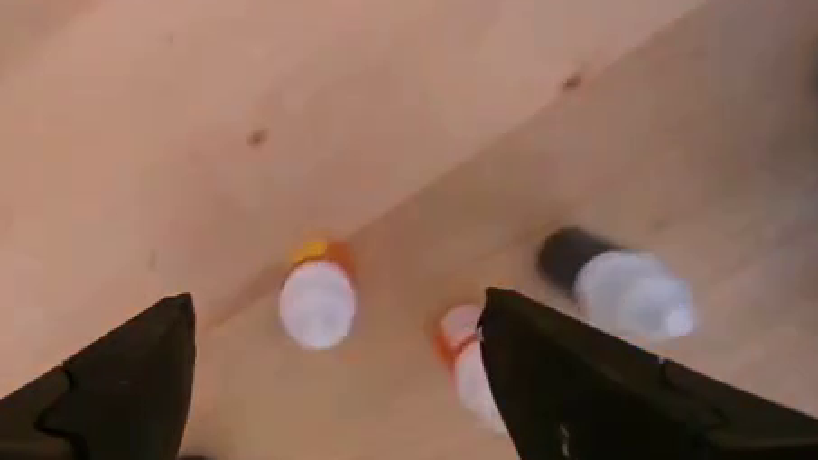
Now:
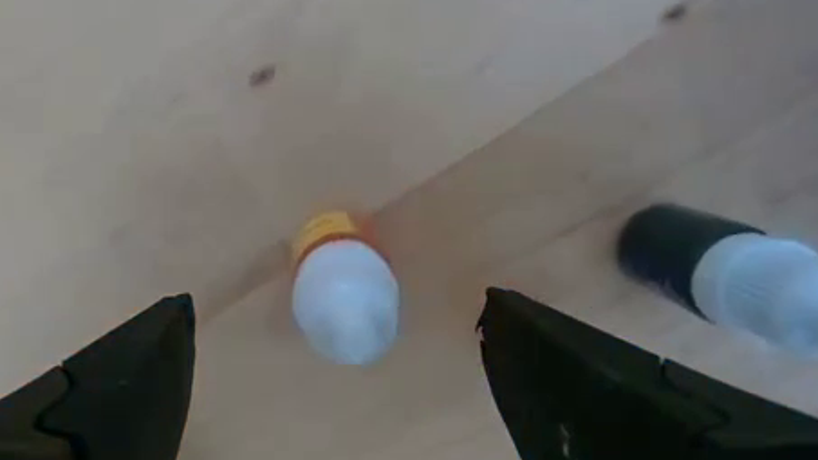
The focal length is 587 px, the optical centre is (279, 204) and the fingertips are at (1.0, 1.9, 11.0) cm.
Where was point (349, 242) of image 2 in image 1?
[321, 262]
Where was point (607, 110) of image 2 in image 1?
[524, 157]
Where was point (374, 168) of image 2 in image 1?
[344, 204]
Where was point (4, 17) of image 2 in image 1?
[64, 98]
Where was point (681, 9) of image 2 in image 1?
[577, 79]
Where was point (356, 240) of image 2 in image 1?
[327, 261]
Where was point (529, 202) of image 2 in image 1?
[467, 227]
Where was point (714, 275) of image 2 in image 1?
[586, 283]
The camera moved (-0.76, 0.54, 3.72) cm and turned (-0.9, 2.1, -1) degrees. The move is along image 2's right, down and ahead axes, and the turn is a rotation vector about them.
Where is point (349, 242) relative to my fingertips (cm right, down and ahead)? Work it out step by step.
In image 1: (321, 262)
Lens distortion: small
With the camera's turn undone = (321, 262) rotated by (0.9, -2.1, 1) degrees = (298, 253)
Disparity in x = 298 - 349 = -51 px
Pixels from centre = 298 - 279 = 19 px
Depth = (focal length * move right - pixels from centre * move ahead) / disparity = (587 * (-0.76) - 19 * 3.72) / (-51) = (-446.12 - 70.68) / (-51) = -516.8 / (-51) = 10.1 cm
Right of the camera = (x - centre x) * depth / focal length = (349 - 279) * 10.1 / 587 = 1.2 cm
Down from the camera = (y - centre y) * depth / focal length = (242 - 204) * 10.1 / 587 = 0.7 cm
Offset = (right, down, depth) - fingertips = (1.2, 0.7, 10.1) - (1.0, 1.9, 11.0) = (0.2, -1.2, -0.9) cm
Would closing now pinch that exact spot? maybe
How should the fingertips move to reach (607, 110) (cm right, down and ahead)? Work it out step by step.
In image 1: (524, 157)
Lens distortion: small
With the camera's turn undone = (524, 157) rotated by (0.9, -2.1, 1) degrees = (500, 152)
Disparity in x = 500 - 607 = -107 px
Pixels from centre = 500 - 279 = 221 px
Depth = (focal length * move right - pixels from centre * move ahead) / disparity = (587 * (-0.76) - 221 * 3.72) / (-107) = (-446.12 - 822.12) / (-107) = -1268.24 / (-107) = 11.9 cm
Right of the camera = (x - centre x) * depth / focal length = (607 - 279) * 11.9 / 587 = 6.6 cm
Down from the camera = (y - centre y) * depth / focal length = (110 - 204) * 11.9 / 587 = -1.9 cm
Offset = (right, down, depth) - fingertips = (6.6, -1.9, 11.9) - (1.0, 1.9, 11.0) = (5.6, -3.8, 0.9) cm
Would closing now pinch that exact spot? no
